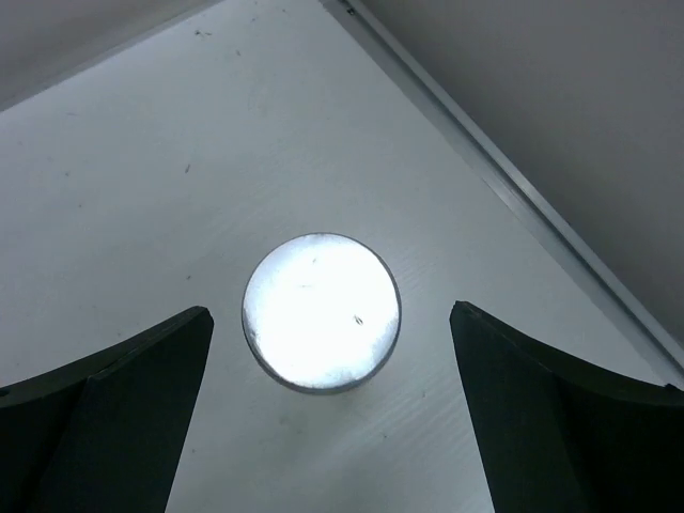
How far from the camera would you say point 593,141 is? Give it in cm.
=> about 30.2 centimetres
What's the depth of point 155,204 in this frame? Give it in cm.
=> about 32.5 centimetres
Distance, point 593,141 to point 155,204? Give it in cm.
=> about 33.2 centimetres
What's the z-distance of point 47,88 from the camera? Give it in cm.
=> about 36.2 centimetres
So how far away from us is point 501,110 in this picture? Give it in cm.
=> about 35.7 centimetres
